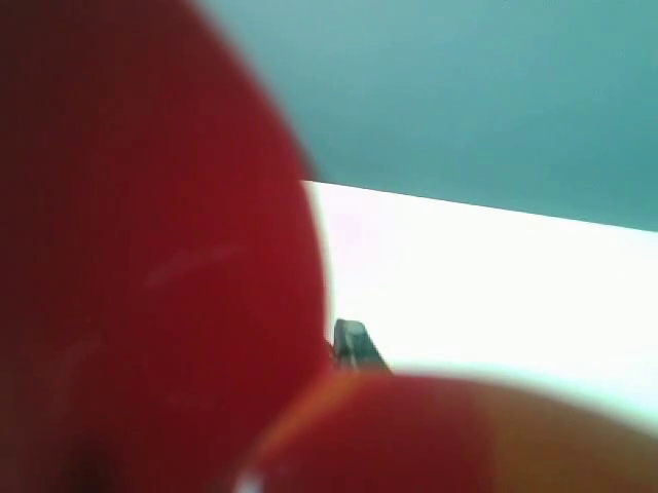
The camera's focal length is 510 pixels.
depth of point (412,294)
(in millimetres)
295 millimetres.
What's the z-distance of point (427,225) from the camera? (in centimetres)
32.4 centimetres.
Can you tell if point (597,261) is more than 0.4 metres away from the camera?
No.
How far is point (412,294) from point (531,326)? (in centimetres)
6.5 centimetres.
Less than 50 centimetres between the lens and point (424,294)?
Yes.
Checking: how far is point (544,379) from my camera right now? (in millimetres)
254 millimetres.
